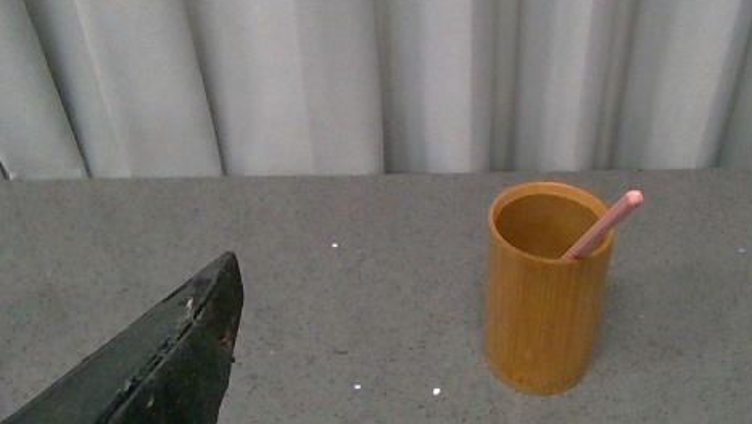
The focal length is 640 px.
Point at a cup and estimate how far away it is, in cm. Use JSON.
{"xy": [543, 310], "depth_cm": 40.4}
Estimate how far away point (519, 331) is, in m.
0.422
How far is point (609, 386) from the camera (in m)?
0.456
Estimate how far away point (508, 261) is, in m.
0.400
